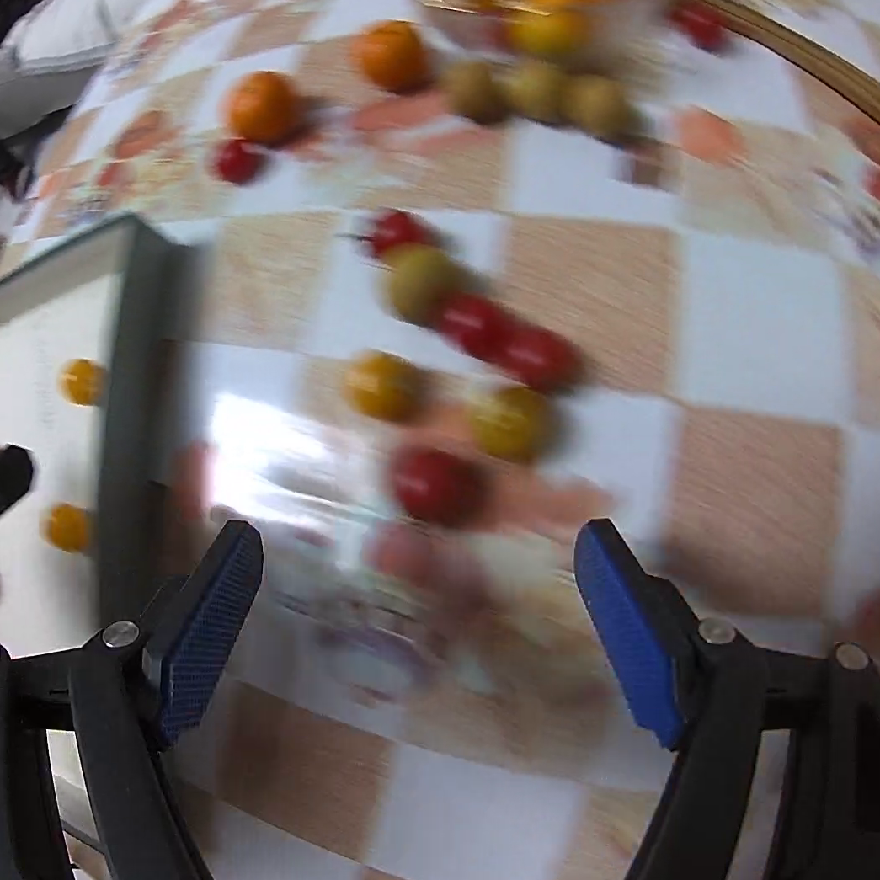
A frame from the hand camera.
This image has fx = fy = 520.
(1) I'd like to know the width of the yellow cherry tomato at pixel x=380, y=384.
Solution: I'd say 2.4 cm.
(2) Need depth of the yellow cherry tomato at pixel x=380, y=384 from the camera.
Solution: About 16.0 cm.
